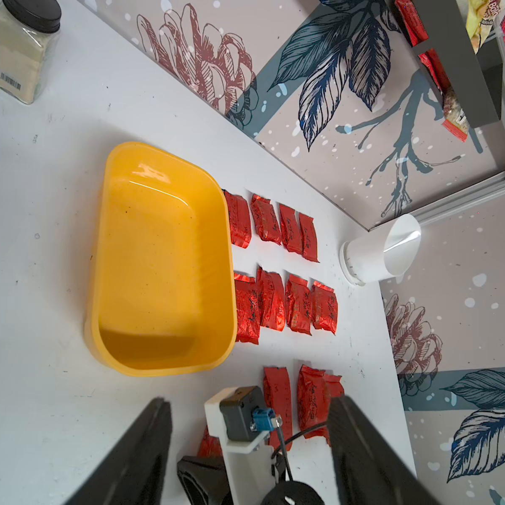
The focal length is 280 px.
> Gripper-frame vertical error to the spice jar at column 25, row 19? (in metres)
Up by 0.14 m.
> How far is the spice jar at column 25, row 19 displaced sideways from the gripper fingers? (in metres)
Left by 0.20 m.
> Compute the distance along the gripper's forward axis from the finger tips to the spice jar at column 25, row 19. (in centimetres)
25 cm.
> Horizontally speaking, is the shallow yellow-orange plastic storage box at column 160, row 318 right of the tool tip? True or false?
False.
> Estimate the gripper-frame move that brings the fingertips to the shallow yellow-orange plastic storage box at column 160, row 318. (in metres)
Left by 0.11 m / down by 0.14 m / forward by 0.21 m.
